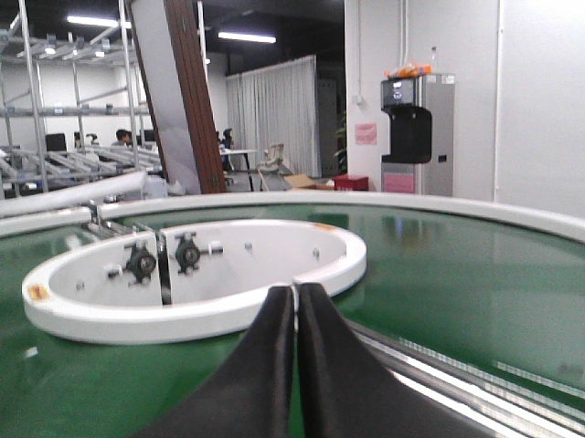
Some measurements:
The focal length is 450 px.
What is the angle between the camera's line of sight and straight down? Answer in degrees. 78
